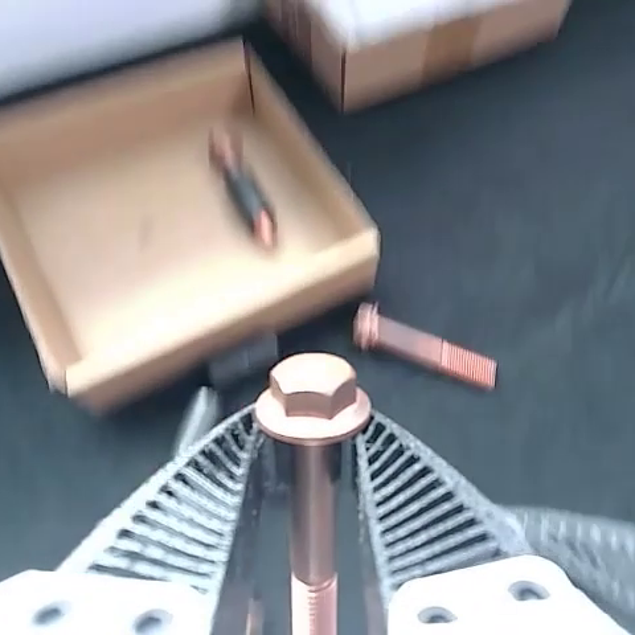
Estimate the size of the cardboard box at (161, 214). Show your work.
True span ≈ 16.7 cm
Endpoints: (8, 276), (321, 150)
Span in the image = √((321 − 8)² + (276 − 150)²) = 337 px
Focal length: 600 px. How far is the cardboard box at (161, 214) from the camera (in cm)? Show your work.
Distance = focal length × true span / span in the image = 600 × 16.7 / 337 = 29.7 cm
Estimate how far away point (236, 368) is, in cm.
28.5
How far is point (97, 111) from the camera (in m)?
0.32
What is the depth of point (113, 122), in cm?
33.1
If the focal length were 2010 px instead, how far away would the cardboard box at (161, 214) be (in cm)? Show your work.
Distance = focal length × true span / span in the image = 2010 × 16.7 / 337 = 99.6 cm
